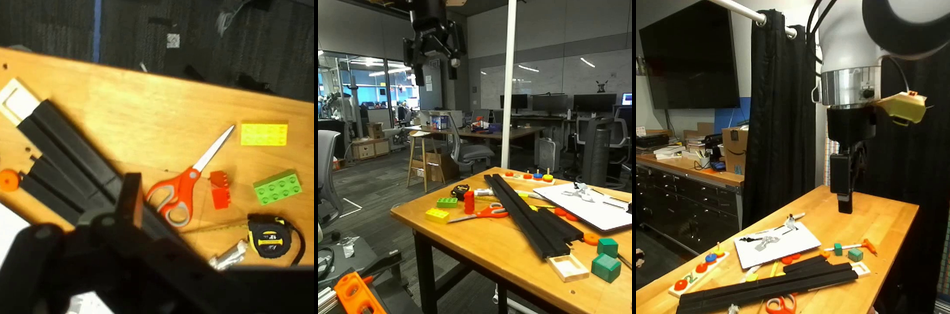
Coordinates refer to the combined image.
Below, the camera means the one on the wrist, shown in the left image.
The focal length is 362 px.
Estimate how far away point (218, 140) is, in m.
0.535
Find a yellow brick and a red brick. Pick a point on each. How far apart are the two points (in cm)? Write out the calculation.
Yellow brick: pixel (263, 134), depth ≈ 51.5 cm
Red brick: pixel (219, 190), depth ≈ 52.6 cm
Difference across the image ≈ 10.1 cm
Depth difference = 52.6 - 51.5 = 1.1 cm
Distance = √(difference across the image² + depth difference²) = √(10.1² + 1.1²) = 10.2 cm
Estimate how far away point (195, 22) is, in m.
1.340
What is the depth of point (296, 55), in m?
1.348
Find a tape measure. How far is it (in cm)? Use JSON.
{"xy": [270, 236], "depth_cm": 53.8}
